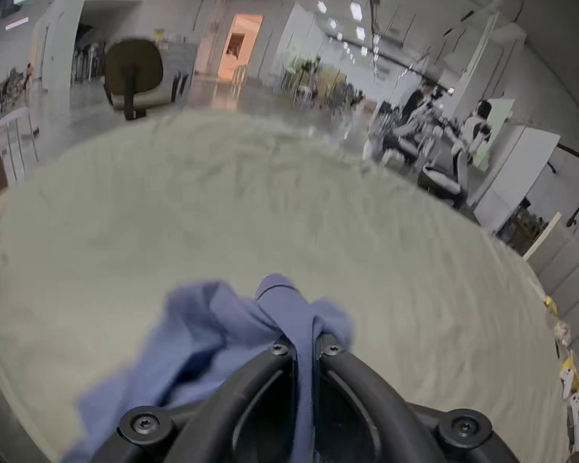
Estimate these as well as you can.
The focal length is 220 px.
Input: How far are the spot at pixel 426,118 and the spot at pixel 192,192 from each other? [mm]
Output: Around 4269 mm
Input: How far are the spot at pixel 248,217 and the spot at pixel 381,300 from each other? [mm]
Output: Around 276 mm
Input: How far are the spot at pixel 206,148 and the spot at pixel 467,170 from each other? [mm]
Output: Around 3017 mm
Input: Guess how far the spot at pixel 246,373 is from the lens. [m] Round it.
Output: Around 0.07 m
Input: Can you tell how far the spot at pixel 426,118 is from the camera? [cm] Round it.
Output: Around 313 cm
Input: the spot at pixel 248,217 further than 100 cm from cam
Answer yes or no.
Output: No
